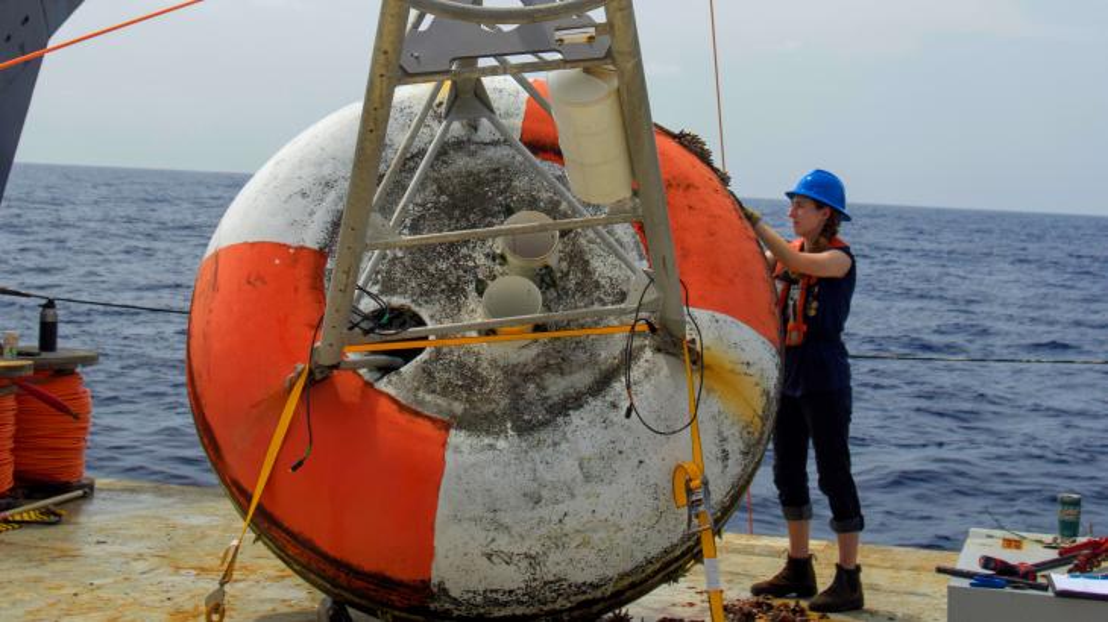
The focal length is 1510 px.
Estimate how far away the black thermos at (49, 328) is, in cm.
643.0
